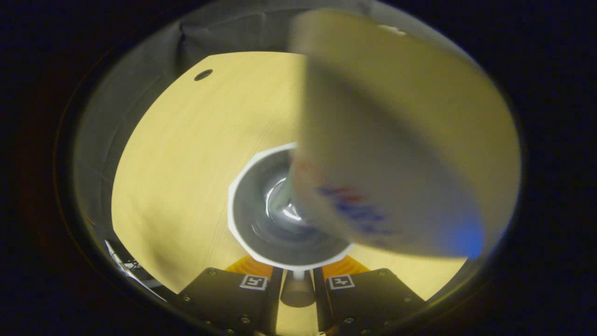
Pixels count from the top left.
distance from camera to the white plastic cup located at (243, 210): 82 millimetres
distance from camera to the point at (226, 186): 179 millimetres
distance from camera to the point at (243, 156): 189 millimetres
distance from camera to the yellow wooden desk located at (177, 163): 185 millimetres
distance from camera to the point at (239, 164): 186 millimetres
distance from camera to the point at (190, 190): 176 millimetres
